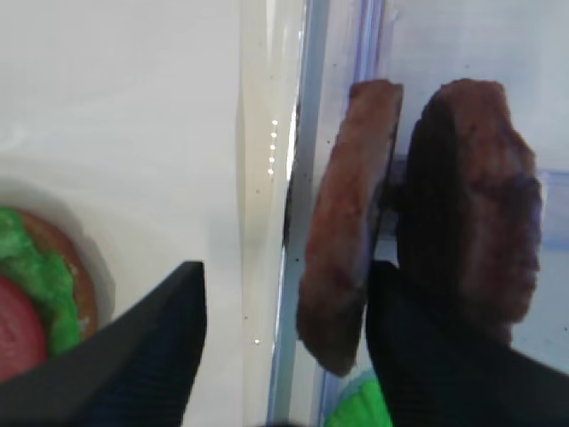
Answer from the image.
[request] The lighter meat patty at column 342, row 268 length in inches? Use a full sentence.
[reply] The physical length of the lighter meat patty at column 342, row 268 comes to roughly 3.1 inches.
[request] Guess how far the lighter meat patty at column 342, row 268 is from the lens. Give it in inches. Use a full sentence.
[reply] Seen from the camera, the lighter meat patty at column 342, row 268 lies at a depth of 4.0 inches.
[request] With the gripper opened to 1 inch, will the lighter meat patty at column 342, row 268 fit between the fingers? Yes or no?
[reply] Yes.
